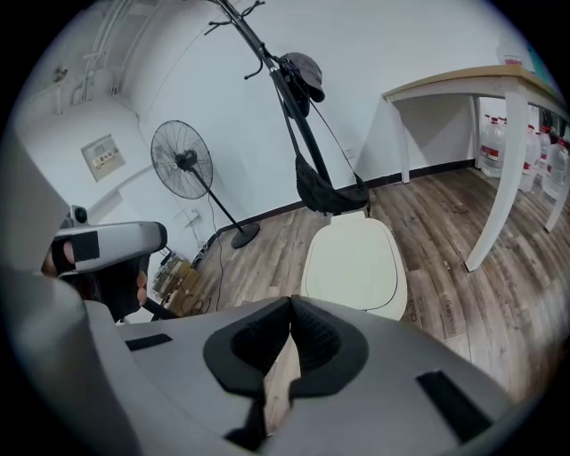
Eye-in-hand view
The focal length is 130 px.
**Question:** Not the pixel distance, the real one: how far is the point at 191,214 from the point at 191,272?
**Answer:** About 91.2 centimetres apart.

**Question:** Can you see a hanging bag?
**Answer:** Yes.

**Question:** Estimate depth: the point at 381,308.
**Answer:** 20.2 centimetres or so.

